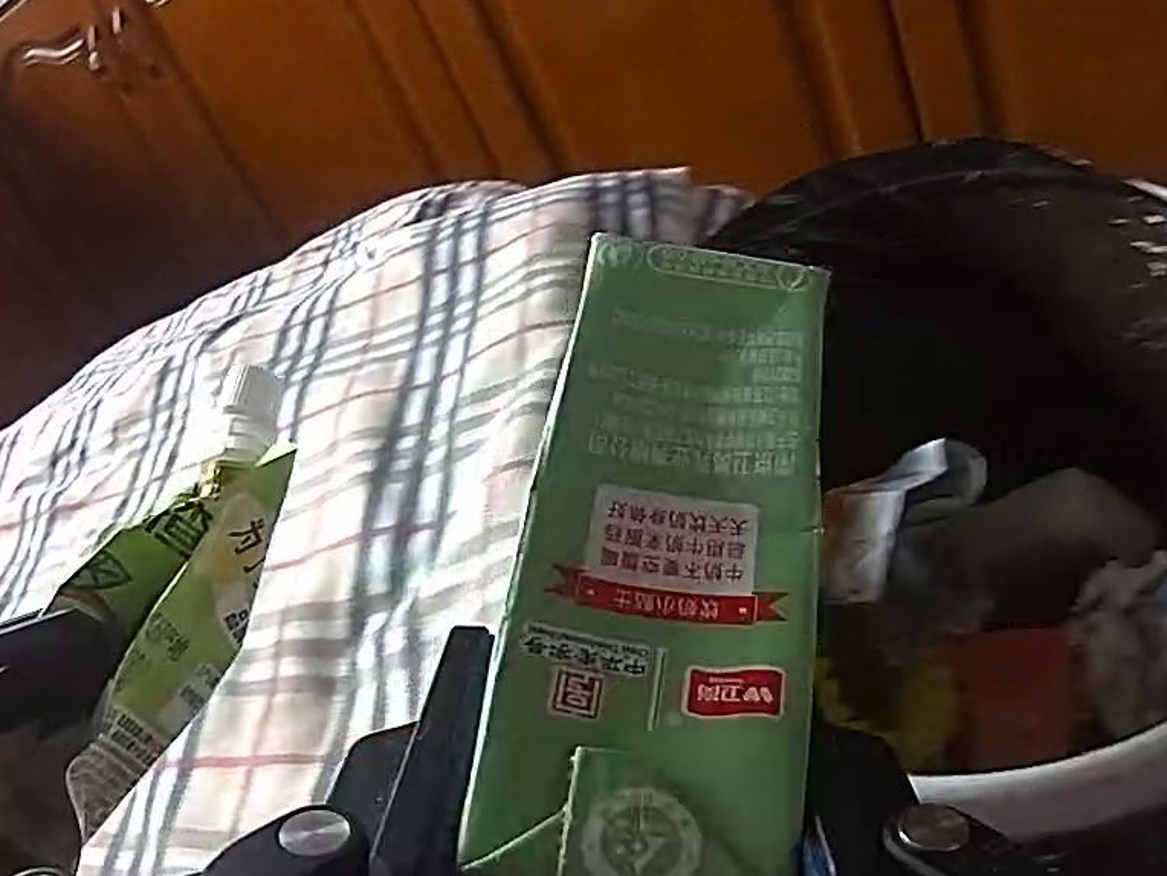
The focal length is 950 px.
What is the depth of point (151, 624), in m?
0.157
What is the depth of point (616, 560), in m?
0.098
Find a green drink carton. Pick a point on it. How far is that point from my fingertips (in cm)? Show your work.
Where the fingertips would meet: at (617, 669), depth: about 12.9 cm
Green drink carton: at (639, 765), depth: about 8.3 cm
Forward = object depth - fingertip depth = 8.3 - 12.9 = -4.6 cm
Right of the fingertips: about 0.2 cm
Down from the fingertips: about -0.4 cm
Straight-line distance = sqrt(forward^2 + right^2 + down^2) = sqrt((-4.6)^2 + 0.2^2 + (-0.4)^2) = 4.6 cm
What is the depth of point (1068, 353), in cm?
28.0
